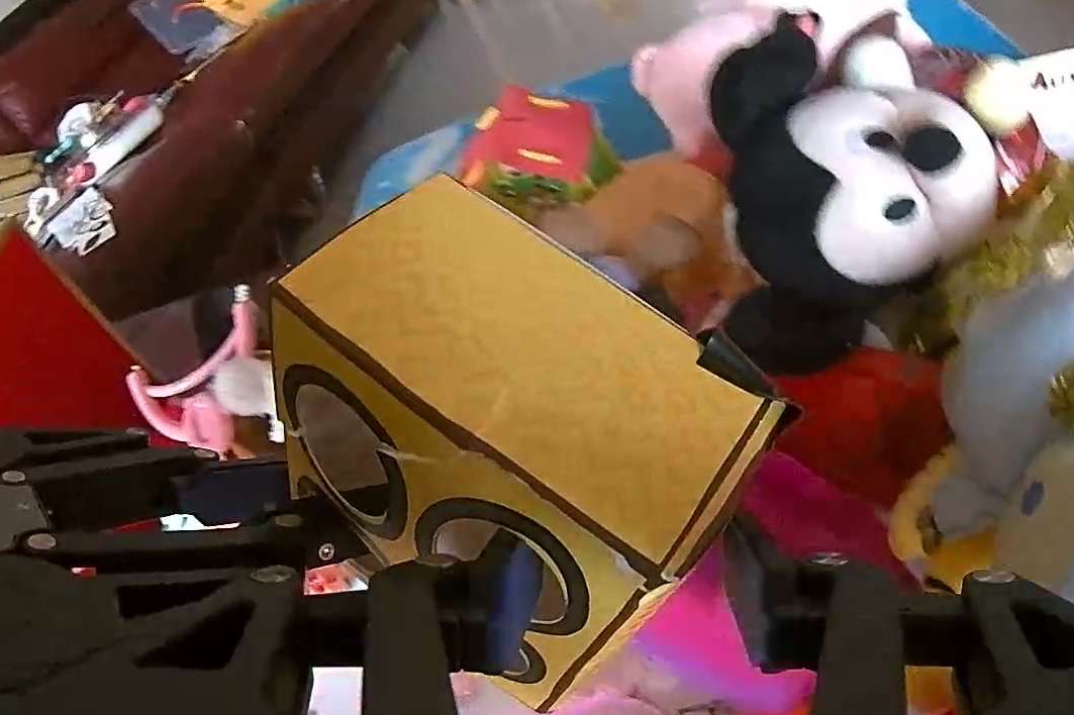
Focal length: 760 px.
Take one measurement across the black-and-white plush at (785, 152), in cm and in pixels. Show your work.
True size ≈ 10.9 cm
Edges: (716, 73), (905, 288)
Apparent size = √((905 − 716)² + (288 − 73)²) = 286 px
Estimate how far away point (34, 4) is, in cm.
152.9
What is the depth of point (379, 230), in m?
0.149
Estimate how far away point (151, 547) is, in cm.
13.4
